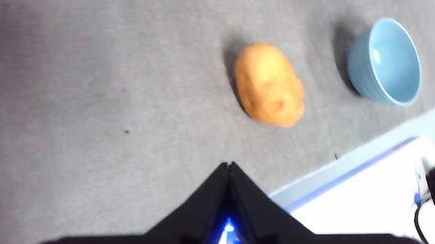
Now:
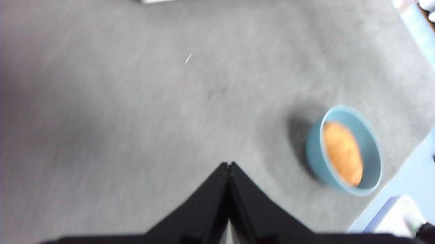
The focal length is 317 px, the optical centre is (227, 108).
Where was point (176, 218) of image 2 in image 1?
on the gripper
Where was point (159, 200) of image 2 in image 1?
[204, 47]
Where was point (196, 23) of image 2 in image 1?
out of view
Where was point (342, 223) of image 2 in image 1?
[364, 136]
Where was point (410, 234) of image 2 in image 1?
[423, 171]
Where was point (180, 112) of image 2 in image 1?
out of view
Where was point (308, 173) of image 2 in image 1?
[343, 80]
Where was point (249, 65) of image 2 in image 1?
out of view
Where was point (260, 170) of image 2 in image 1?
[300, 60]
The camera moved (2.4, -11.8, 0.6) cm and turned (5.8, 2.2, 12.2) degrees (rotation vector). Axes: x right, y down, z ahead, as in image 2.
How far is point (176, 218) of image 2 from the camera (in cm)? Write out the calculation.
Same point in image 1: it moves with the camera, so can't triangulate
Depth: about 8.6 cm
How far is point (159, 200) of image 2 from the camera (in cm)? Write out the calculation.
Same point in image 1: (204, 47)
Lens distortion: small
With the camera's turn undone = (204, 47) rotated by (-5.8, -2.2, -12.2) degrees = (183, 87)
Disparity in y = 87 - 200 = -113 px
Pixels from centre = 87 - 108 = -21 px
Depth = (focal length * move down - pixels from centre * move ahead) / disparity = (317 * (-11.8) - (-21) * 0.6) / (-113) = (-3740.6 - (-12.6)) / (-113) = -3728 / (-113) = 33.0 cm
